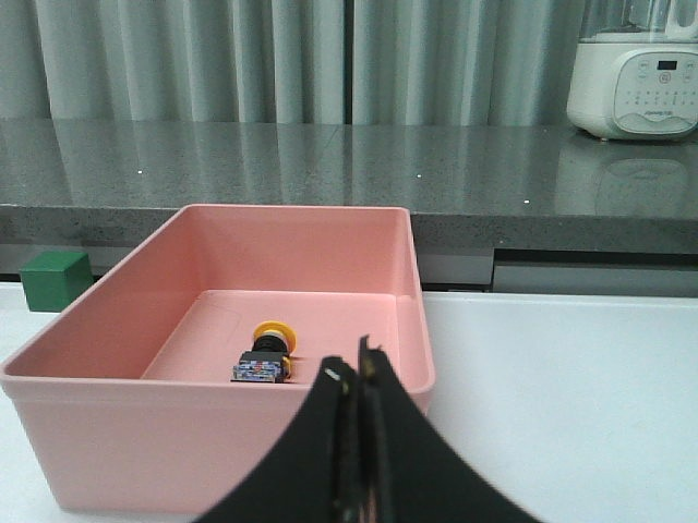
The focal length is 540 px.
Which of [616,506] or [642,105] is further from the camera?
[642,105]

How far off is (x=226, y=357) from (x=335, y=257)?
162 millimetres

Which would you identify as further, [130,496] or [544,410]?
[544,410]

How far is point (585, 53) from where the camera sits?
953mm

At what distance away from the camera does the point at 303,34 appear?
112.6 cm

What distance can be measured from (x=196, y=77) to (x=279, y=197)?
0.618m

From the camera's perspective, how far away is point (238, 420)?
0.292 m

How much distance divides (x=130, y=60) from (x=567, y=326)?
1.006 meters

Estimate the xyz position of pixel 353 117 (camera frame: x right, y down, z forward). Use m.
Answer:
(0.018, -0.285, 1.163)

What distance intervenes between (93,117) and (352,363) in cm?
127.7

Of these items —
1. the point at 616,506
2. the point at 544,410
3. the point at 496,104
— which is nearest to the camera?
the point at 616,506

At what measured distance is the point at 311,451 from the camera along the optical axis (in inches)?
3.00

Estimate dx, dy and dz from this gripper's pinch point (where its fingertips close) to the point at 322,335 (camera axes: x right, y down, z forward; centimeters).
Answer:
(-2.5, 5.1, 40.0)

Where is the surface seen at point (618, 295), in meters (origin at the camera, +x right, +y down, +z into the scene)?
(0.304, 0.053, 0.603)

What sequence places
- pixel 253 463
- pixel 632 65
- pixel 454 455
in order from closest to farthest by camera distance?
pixel 454 455
pixel 253 463
pixel 632 65

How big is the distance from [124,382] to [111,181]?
491 millimetres

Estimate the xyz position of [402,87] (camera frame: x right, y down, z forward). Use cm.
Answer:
(12.1, -34.1, 113.9)

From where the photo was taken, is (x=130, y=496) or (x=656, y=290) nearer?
(x=130, y=496)

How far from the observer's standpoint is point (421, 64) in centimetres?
110.1

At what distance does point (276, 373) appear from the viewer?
1.343ft

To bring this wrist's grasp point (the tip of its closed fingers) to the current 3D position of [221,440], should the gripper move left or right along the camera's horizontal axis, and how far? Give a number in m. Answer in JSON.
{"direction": "left", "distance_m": 0.071}

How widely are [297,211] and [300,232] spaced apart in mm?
23

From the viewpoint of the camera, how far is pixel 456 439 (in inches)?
15.42

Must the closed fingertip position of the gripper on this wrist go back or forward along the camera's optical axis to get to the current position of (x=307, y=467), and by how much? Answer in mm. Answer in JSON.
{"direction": "back", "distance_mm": 44}

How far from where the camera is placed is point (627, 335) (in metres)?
0.521

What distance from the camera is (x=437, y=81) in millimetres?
1142

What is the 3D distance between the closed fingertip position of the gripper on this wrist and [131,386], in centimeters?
20.9
